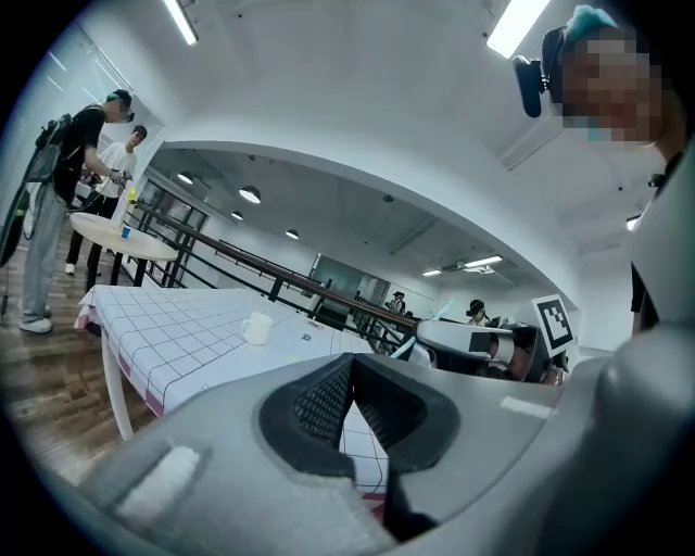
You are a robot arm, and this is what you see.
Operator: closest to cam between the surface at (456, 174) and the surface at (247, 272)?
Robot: the surface at (456, 174)
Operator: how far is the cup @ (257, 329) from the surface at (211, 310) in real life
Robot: 0.27 m
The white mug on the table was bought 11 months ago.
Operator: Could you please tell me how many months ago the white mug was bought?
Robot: The white mug was bought 11 months ago.
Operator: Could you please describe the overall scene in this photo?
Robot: This is a wide, fisheye view of a bright indoor space with white walls, ceiling lights and a wooden floor. A table with a checked cloth stands beside a dark railing, with a gripper in the foreground. Several people are around the room, some of them wearing headgear.
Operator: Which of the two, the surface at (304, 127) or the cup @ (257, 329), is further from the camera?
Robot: the surface at (304, 127)
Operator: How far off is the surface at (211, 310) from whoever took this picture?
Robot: 0.54 m
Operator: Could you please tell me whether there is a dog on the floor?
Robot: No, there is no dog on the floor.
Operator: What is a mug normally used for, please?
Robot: Drinking hot beverages.
